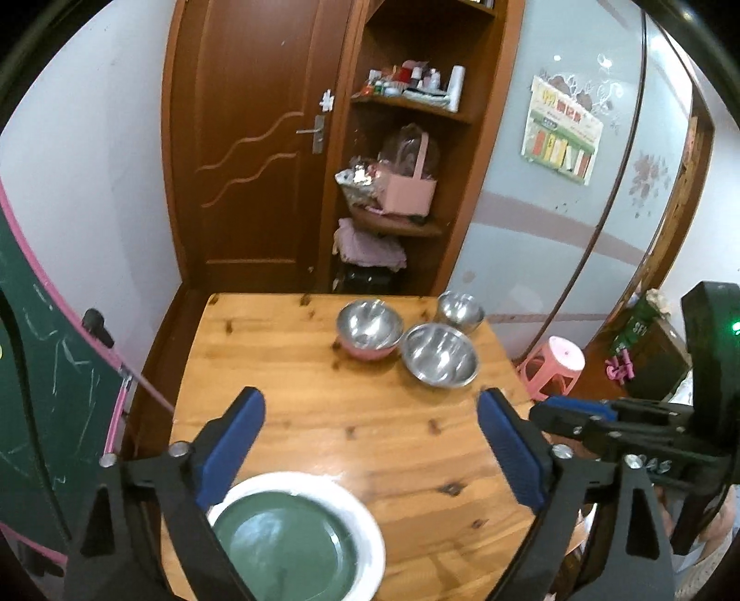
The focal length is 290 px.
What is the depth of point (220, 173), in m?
1.152
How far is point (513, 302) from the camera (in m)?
1.188
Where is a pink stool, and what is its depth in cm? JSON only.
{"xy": [558, 362], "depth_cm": 114.2}
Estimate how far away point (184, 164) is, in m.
1.059
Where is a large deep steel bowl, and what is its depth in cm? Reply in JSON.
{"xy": [458, 309], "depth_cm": 62.9}
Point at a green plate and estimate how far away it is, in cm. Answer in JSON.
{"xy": [289, 547], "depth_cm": 25.5}
